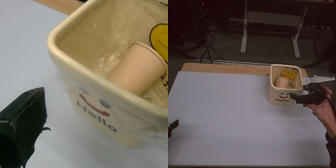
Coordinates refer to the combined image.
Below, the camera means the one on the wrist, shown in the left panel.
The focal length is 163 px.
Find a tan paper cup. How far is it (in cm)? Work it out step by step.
Position in the image: (138, 68)
Endpoints: (122, 58), (153, 82)
Size in the image = √((153 − 122)² + (82 − 58)²) = 39 px
Actual size ≈ 5.8 cm
Depth = focal length × actual size ÷ size in the image = 163 × 5.8 ÷ 39 = 24.2 cm
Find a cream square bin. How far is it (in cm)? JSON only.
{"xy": [99, 112], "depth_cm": 20.0}
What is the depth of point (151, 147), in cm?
24.9
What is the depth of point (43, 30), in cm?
39.7
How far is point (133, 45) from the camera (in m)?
0.250
